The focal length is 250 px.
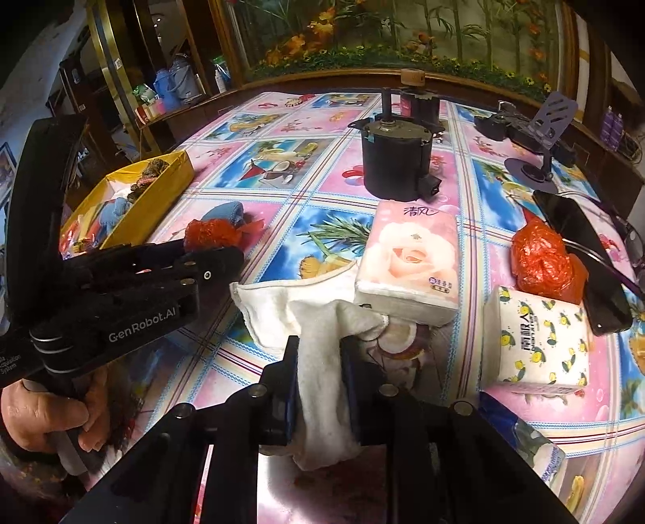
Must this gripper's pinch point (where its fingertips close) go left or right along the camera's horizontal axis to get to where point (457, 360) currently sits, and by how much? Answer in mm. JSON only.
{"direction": "right", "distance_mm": 74}

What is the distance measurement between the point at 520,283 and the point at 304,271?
147 millimetres

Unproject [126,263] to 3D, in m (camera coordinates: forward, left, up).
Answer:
(0.139, 0.138, 0.011)

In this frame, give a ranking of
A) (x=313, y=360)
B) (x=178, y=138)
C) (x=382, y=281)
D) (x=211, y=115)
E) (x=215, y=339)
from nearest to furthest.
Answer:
1. (x=313, y=360)
2. (x=382, y=281)
3. (x=215, y=339)
4. (x=211, y=115)
5. (x=178, y=138)

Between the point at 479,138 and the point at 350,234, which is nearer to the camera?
the point at 350,234

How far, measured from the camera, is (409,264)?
0.124 meters

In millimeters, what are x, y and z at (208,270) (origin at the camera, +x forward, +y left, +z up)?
(137, 66, 5)

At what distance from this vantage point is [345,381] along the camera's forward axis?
0.092 metres

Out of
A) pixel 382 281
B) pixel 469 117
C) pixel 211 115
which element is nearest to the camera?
pixel 382 281

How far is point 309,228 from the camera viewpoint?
0.624 feet

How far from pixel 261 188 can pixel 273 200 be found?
0.030 m

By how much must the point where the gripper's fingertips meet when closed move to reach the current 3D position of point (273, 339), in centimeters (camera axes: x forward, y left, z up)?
(0.7, 2.7, 0.2)

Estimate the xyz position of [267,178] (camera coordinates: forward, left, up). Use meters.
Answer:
(0.250, 0.055, 0.108)

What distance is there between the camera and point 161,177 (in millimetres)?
234

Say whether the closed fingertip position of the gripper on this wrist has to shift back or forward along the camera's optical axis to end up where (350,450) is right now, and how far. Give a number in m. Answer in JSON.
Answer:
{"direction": "back", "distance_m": 0.053}

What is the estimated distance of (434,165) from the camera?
0.735 ft

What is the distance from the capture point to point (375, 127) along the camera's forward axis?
0.166 metres

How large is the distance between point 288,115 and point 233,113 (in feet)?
0.513

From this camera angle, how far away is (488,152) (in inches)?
9.40

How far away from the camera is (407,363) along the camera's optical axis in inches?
4.69

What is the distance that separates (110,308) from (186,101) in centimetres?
176.1

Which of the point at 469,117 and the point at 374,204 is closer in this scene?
the point at 374,204

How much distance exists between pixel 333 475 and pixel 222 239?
0.164 metres

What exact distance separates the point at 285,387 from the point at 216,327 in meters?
0.089

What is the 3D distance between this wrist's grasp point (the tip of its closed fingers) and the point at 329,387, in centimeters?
4.1

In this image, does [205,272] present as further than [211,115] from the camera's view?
No

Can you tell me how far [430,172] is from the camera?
21.6 cm
